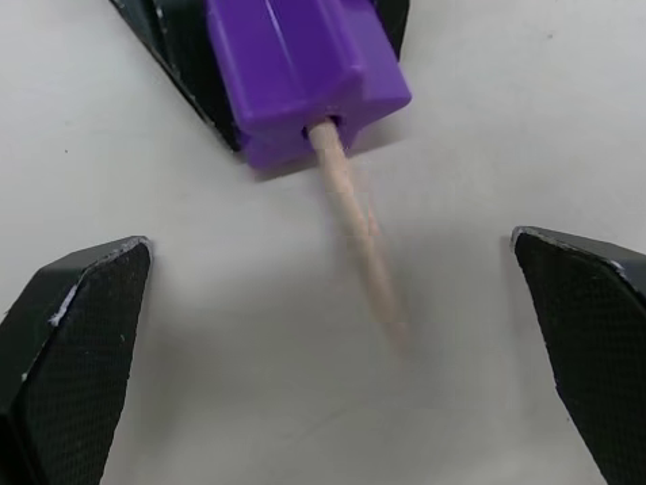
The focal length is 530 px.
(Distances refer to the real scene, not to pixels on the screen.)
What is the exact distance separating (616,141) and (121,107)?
4.20 inches

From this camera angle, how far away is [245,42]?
0.085m

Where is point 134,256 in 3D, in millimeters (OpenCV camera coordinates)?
(-33, 3, 92)

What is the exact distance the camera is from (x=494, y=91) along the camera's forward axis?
0.117 m

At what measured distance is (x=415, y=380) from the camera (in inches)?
4.19

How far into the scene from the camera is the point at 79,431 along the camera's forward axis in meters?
0.068

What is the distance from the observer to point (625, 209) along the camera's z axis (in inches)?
4.55

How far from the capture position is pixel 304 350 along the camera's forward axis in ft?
0.343

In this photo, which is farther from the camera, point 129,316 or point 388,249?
point 388,249

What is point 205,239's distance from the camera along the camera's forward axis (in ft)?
0.343

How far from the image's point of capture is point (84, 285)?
71 mm

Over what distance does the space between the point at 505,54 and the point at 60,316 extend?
0.342 feet

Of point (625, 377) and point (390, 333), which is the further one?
point (390, 333)

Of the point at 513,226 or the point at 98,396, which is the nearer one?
the point at 98,396

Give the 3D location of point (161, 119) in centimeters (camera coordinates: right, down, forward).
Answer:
(-3.4, -2.6, 10.7)

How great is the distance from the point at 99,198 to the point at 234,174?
1.09 inches

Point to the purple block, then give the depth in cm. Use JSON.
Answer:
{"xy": [301, 49], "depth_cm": 8.5}

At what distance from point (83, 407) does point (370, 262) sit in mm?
58
